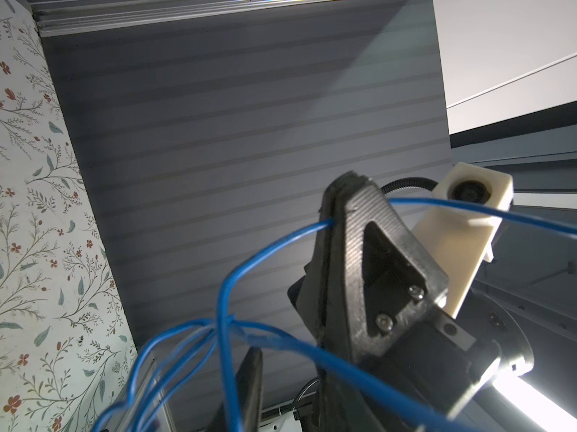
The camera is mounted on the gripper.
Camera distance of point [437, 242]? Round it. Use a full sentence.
The image puts point [437, 242] at a depth of 15 cm.
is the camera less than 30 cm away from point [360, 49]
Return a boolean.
False
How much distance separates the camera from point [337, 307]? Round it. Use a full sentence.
The estimated depth of point [337, 307] from the camera is 10 cm.
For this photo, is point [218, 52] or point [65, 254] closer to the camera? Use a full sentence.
Of point [218, 52] and point [65, 254], the lower depth value goes to point [65, 254].
